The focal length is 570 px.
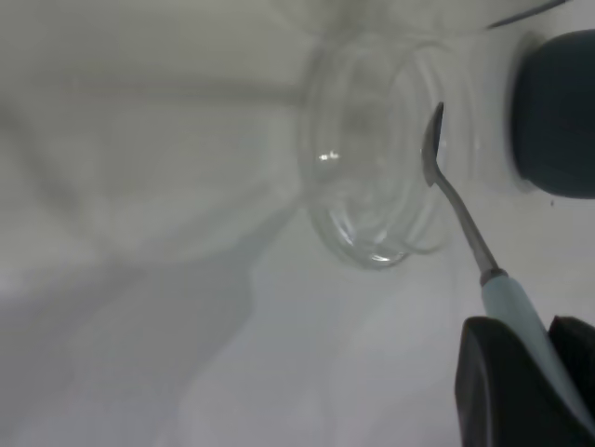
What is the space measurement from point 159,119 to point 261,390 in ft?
0.319

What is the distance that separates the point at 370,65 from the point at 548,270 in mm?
265

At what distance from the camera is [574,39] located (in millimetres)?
318

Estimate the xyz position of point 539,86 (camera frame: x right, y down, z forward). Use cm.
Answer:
(13.0, -7.9, 31.6)

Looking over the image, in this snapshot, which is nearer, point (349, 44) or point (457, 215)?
point (349, 44)

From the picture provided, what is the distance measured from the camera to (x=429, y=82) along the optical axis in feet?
0.841

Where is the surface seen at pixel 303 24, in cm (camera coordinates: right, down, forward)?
(0.0, -6.8, 18.9)

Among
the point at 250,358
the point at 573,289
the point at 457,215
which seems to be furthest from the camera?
the point at 573,289

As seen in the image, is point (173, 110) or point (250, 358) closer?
point (173, 110)

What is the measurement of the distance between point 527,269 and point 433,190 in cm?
15.1

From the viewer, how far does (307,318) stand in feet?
0.686

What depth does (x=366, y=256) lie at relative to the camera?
0.768 ft

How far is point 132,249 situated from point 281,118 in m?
0.066

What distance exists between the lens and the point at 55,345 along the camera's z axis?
13.7cm

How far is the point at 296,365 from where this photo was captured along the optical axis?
20.7 cm

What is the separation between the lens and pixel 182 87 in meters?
0.156

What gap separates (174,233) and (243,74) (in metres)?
0.052

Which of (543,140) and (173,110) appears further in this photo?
(543,140)

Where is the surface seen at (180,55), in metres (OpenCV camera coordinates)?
(-0.033, -0.047, 0.155)

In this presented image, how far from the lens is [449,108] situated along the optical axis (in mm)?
274

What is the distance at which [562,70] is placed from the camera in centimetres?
30.9

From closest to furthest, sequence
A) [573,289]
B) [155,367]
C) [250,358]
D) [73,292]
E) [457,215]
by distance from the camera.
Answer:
[73,292] < [155,367] < [250,358] < [457,215] < [573,289]

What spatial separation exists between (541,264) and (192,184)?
31.5 cm
